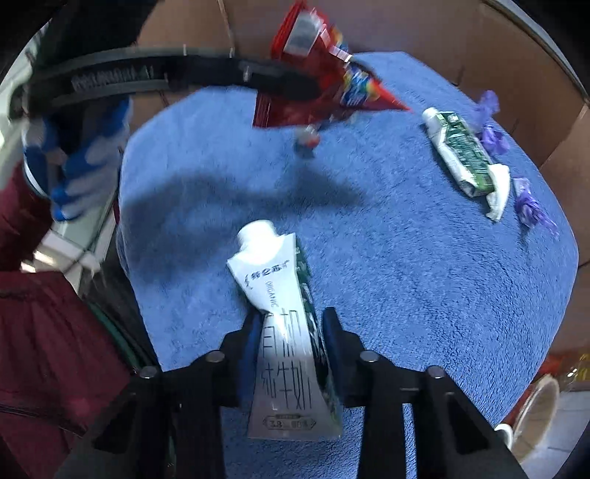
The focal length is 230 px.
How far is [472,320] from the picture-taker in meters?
0.129

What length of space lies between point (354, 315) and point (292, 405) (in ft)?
0.250

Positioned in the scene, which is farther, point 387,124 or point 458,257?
point 387,124

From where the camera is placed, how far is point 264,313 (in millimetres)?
106

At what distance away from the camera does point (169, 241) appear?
0.170m

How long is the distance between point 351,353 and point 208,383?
0.174ft

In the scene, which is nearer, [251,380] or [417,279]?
[251,380]

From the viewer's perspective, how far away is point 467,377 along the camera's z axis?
11.4cm

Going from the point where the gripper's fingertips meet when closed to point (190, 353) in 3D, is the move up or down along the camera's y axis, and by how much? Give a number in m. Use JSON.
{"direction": "down", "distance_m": 0.032}

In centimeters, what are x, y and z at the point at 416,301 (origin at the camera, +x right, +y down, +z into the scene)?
(8.8, 3.2, 14.0)

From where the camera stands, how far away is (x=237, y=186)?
18.3cm

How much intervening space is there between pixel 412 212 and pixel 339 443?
0.599ft

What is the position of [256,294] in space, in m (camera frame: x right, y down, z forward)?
(-0.016, 0.018, 0.107)

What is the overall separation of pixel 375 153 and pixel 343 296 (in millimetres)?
137

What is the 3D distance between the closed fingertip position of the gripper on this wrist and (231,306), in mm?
46

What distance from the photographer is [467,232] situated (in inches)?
6.07

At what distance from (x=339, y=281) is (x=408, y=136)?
0.179 meters

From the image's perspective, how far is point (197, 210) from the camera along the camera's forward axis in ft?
0.583

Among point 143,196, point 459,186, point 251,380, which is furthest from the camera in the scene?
point 143,196

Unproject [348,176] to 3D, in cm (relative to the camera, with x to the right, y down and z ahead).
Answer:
(4.8, -6.7, 17.9)

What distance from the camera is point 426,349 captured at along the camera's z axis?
0.127 m

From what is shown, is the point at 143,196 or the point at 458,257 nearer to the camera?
the point at 458,257

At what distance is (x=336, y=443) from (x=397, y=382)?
0.100 m

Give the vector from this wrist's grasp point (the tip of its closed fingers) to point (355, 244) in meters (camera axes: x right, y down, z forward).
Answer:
(0.044, -0.044, 0.028)

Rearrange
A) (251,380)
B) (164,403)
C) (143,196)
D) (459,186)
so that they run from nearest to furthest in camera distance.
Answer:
(164,403) < (251,380) < (459,186) < (143,196)

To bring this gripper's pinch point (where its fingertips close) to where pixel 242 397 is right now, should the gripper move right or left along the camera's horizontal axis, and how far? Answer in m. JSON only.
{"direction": "left", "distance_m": 0.017}

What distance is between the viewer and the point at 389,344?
0.132 meters
